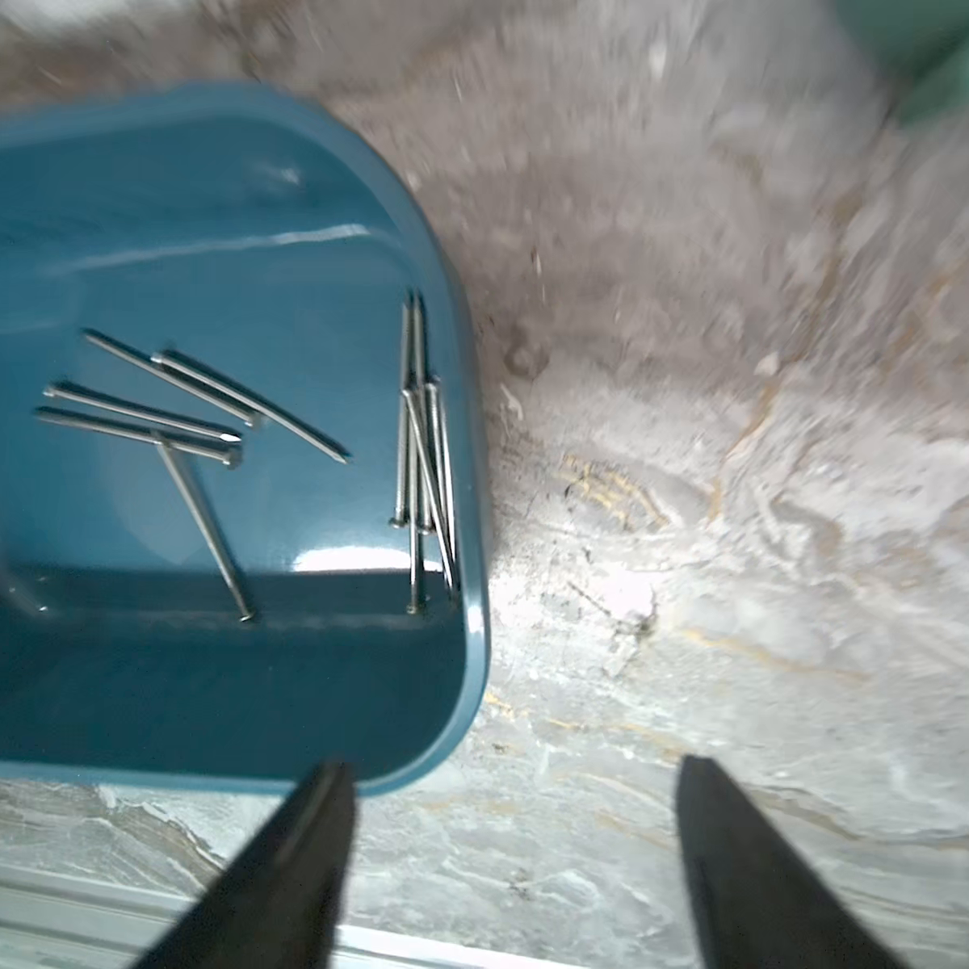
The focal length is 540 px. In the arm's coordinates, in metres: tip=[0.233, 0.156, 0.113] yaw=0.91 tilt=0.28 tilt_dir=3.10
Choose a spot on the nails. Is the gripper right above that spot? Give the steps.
Nails: pixel (174, 421)
Going straight down, the gripper lands at: (580, 562)
Error right in the picture ≈ -0.154 m
Error up in the picture ≈ 0.044 m
Picture right, in the arm's axes = (cos(yaw), sin(yaw)) = (cos(0.91), sin(0.91)) = (0.614, 0.790)
Picture up, in the arm's axes = (-sin(yaw), cos(yaw)) = (-0.790, 0.614)
Move = error right × picture right + error up × picture up = -0.154 × (0.614, 0.790) + 0.044 × (-0.790, 0.614) = (-0.129, -0.095) m
New position = tip + move = (0.233, 0.156) + (-0.129, -0.095) = (0.104, 0.061) m
Distance to move = √((-0.129)² + (-0.095)²) = 0.160 m
Lined up (within 0.02 m)? 0.160 ≥ 0.02, so no
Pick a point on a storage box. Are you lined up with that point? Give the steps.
Storage box: pixel (112, 671)
Going straight down, the gripper lands at: (580, 562)
Error right in the picture ≈ -0.183 m
Error up in the picture ≈ -0.048 m
Picture right, in the arm's axes = (cos(yaw), sin(yaw)) = (cos(0.91), sin(0.91)) = (0.614, 0.790)
Picture up, in the arm's axes = (-sin(yaw), cos(yaw)) = (-0.790, 0.614)
Move = error right × picture right + error up × picture up = -0.183 × (0.614, 0.790) + (-0.048) × (-0.790, 0.614) = (-0.074, -0.174) m
New position = tip + move = (0.233, 0.156) + (-0.074, -0.174) = (0.159, -0.018) m
Distance to move = √((-0.074)² + (-0.174)²) = 0.189 m
Lined up (within 0.02 m)? 0.189 ≥ 0.02, so no
